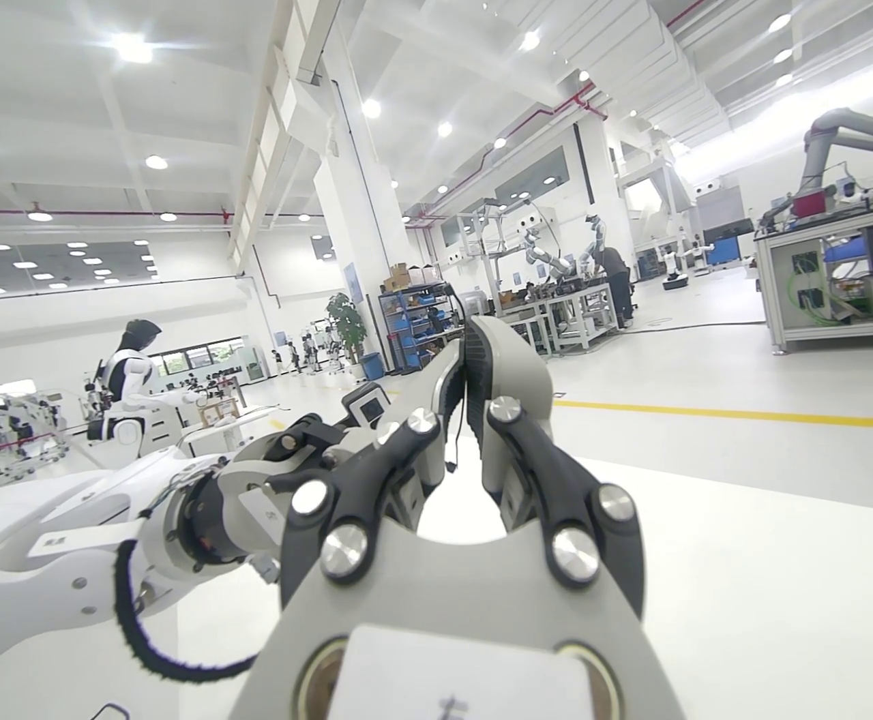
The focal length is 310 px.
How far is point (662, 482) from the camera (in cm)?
46.0
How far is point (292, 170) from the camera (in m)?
5.787
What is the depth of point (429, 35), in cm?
388.2
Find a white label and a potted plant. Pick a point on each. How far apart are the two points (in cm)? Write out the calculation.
White label: pixel (395, 673), depth ≈ 5.1 cm
Potted plant: pixel (341, 308), depth ≈ 488.9 cm
Difference across the image ≈ 201.1 cm
Depth difference = 488.9 - 5.1 = 483.8 cm
Distance = √(difference across the image² + depth difference²) = √(201.1² + 483.8²) = 523.9 cm
